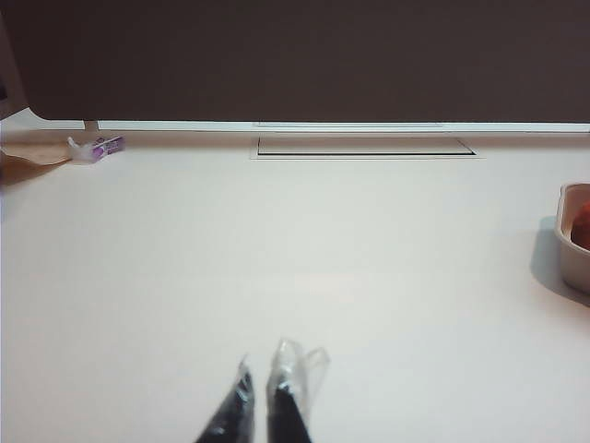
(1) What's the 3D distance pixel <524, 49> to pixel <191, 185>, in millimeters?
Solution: 626 millimeters
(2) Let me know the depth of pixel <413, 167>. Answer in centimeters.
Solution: 66.2 centimeters
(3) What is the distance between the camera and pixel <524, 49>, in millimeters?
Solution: 745 millimeters
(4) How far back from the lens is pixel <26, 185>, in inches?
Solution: 22.3 inches
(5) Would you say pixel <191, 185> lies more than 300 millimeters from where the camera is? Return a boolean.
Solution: True
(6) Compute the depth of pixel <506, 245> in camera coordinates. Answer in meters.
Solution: 0.458 meters
